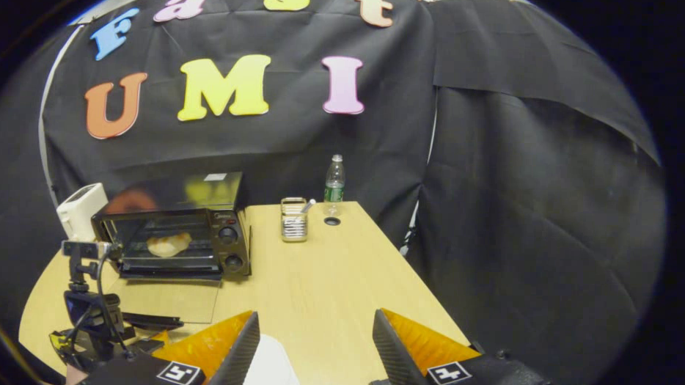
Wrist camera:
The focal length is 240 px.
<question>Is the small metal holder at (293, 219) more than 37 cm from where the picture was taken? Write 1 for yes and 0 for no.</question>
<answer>1</answer>
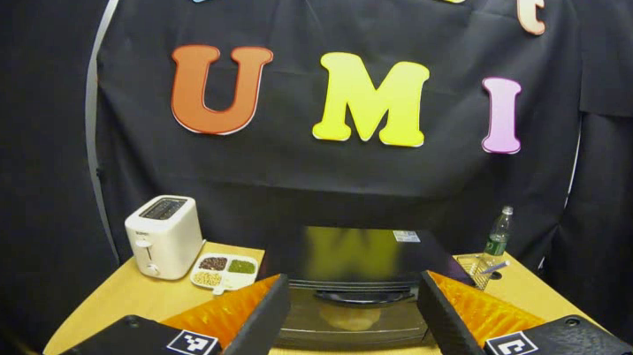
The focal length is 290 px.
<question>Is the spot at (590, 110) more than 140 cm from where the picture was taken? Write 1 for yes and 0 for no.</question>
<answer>0</answer>
